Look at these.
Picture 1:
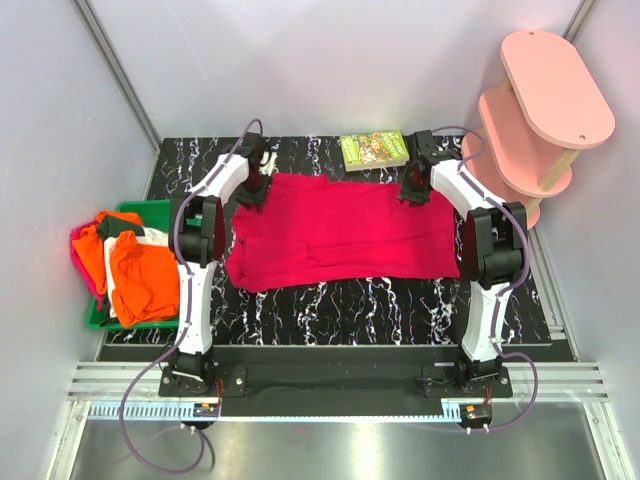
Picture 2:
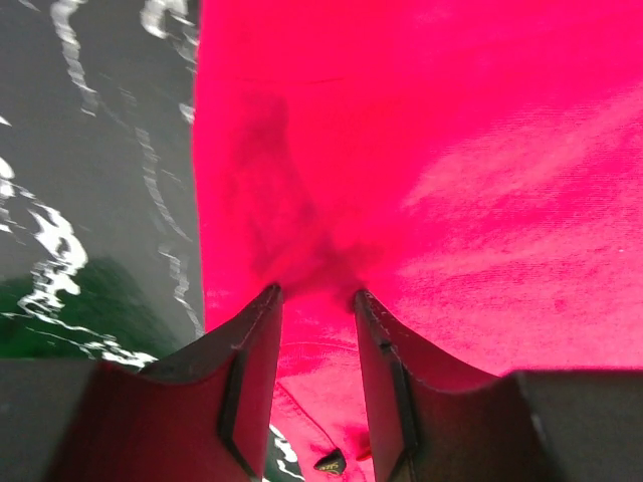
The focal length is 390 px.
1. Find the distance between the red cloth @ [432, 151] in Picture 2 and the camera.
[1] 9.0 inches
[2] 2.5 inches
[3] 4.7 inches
3
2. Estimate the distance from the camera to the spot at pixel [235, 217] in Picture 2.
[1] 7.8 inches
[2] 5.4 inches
2
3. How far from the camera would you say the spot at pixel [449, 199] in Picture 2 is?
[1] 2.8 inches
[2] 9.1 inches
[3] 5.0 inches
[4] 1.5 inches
3
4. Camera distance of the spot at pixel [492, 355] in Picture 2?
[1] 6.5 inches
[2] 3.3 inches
1
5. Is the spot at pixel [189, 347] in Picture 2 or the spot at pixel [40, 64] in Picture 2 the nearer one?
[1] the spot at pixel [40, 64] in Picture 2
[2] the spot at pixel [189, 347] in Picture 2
2
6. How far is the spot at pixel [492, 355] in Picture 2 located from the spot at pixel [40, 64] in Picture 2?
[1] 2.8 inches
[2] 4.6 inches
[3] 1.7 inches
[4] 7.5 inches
4
